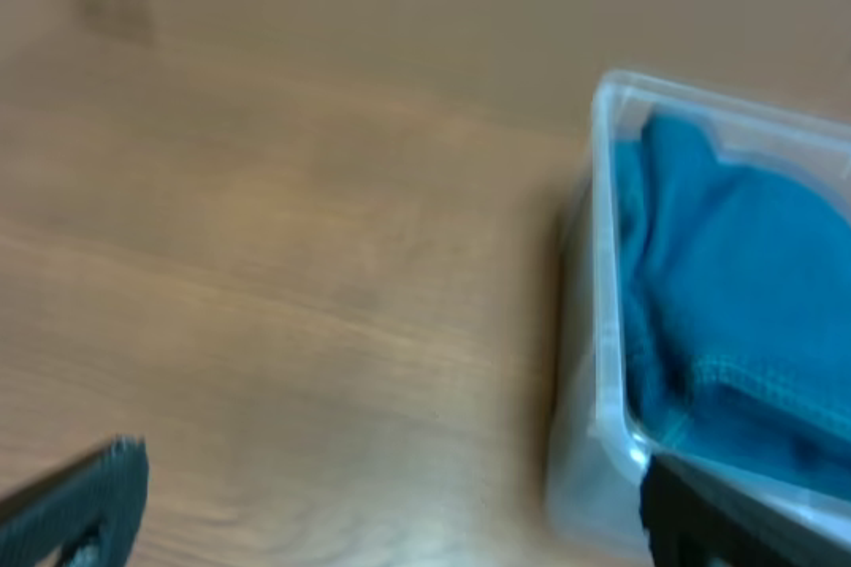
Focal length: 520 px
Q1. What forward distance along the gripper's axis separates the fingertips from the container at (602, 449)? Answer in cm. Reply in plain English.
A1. In the gripper's forward direction, the gap from the tips to the container measures 13.0 centimetres.

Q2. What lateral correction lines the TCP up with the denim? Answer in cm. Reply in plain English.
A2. Measured sideways from the fingers, the position of the denim is 23.9 centimetres to the right.

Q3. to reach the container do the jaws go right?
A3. Yes

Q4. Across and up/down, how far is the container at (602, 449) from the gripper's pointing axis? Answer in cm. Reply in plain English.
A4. The alignment correction needed for the container at (602, 449) in the gripper's own frame is 10.9 centimetres to the right and 12.0 centimetres down.

